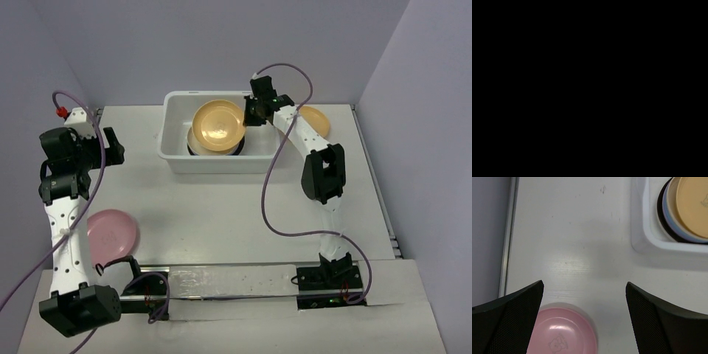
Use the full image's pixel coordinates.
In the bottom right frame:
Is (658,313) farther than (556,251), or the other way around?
(556,251)

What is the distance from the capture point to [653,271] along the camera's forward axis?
0.403 meters

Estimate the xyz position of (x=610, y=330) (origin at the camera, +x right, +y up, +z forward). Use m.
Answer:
(0.056, -0.170, 0.378)

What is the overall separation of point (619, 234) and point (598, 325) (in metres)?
0.256

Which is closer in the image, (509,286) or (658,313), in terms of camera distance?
(658,313)

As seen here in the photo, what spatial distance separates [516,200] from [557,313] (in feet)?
1.113

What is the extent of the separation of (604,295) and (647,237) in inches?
7.50

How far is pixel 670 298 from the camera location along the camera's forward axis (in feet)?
1.300

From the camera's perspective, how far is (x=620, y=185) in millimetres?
429

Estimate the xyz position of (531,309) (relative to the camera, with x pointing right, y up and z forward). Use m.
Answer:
(-0.048, -0.036, 0.120)

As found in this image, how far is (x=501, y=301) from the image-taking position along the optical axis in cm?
9.0

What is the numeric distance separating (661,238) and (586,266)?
0.231m

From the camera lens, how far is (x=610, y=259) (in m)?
0.400

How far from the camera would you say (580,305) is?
1.252 feet

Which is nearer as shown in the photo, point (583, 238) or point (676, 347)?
point (676, 347)

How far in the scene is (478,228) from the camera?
1.083 ft

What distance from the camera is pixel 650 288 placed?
0.397m
